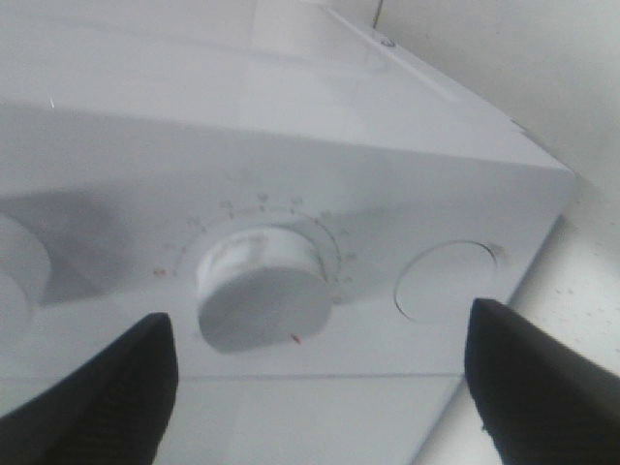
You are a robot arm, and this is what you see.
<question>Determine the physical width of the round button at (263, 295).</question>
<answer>Around 3.3 centimeters, I'd say.</answer>
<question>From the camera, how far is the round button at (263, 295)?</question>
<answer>The round button at (263, 295) sits about 12.3 centimeters away.</answer>
